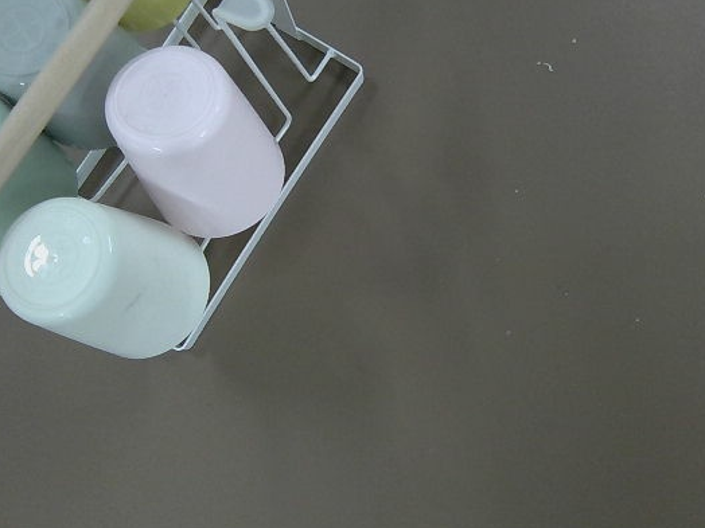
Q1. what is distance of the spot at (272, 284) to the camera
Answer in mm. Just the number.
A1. 415

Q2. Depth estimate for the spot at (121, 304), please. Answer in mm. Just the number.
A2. 279

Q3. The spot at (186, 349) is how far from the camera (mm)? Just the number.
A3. 415

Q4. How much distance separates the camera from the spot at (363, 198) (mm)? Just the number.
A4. 416

